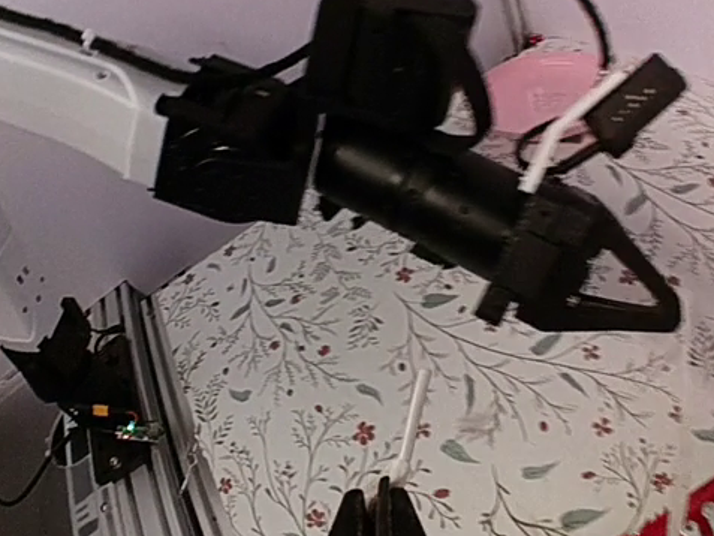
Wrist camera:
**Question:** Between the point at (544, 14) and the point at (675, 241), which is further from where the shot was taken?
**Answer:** The point at (544, 14).

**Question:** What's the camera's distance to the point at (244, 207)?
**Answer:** 243 mm.

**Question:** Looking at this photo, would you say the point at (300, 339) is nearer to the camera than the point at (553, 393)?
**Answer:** No.

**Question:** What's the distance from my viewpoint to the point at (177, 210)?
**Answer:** 670 mm.

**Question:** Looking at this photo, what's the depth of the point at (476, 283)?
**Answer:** 442 mm.

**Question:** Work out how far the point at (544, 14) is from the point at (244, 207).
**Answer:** 675 mm.

